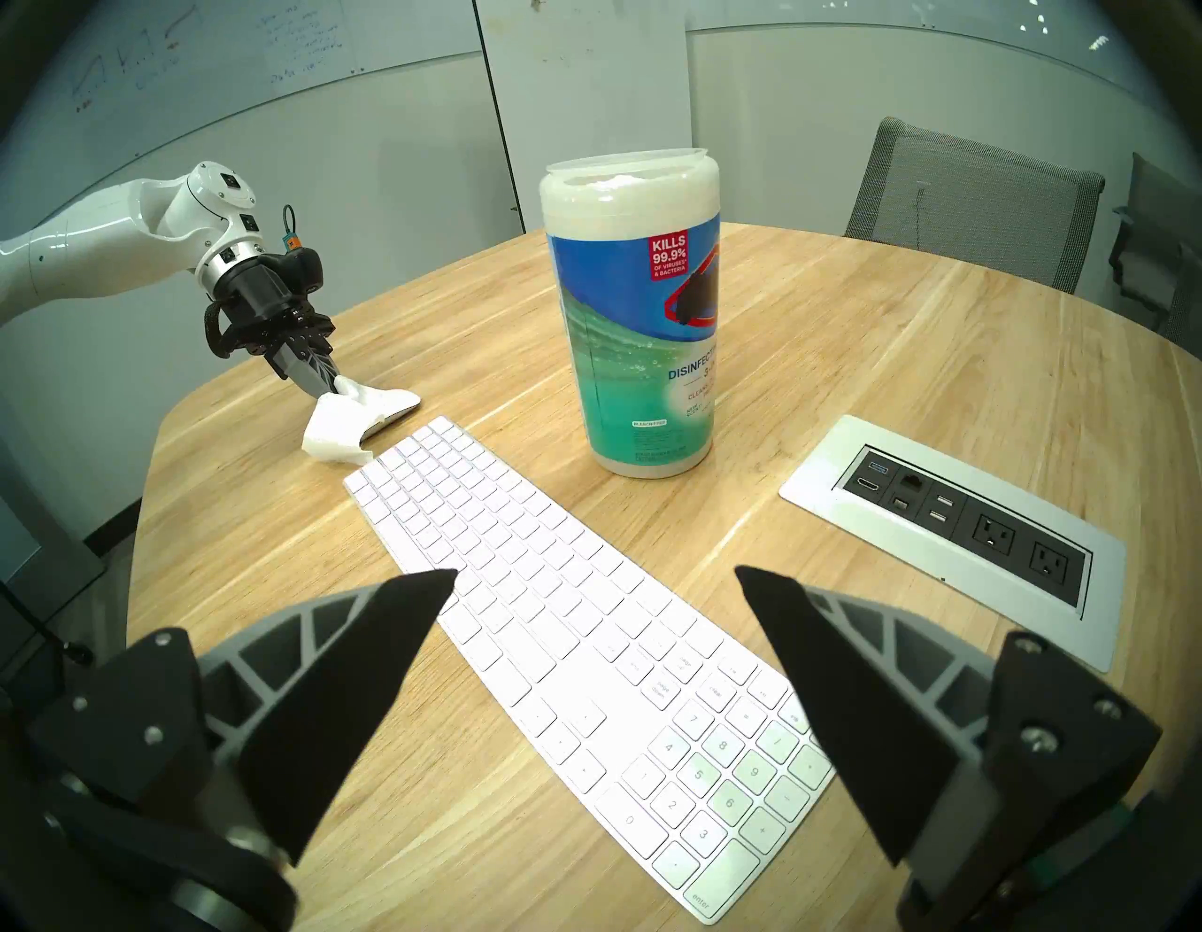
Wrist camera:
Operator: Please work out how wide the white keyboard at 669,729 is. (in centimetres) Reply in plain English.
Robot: To fit around the white keyboard at 669,729, the fingers should spread 11.4 centimetres.
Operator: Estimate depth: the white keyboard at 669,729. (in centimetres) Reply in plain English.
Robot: Relative to the camera, the white keyboard at 669,729 sits at a depth of 21.8 centimetres.
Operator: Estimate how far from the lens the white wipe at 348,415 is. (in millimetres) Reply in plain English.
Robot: Seen from the camera, the white wipe at 348,415 lies at a depth of 432 millimetres.
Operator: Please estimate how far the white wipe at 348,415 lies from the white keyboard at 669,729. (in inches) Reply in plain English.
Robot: Going straight from the white wipe at 348,415 to the white keyboard at 669,729 covers 15.5 inches.
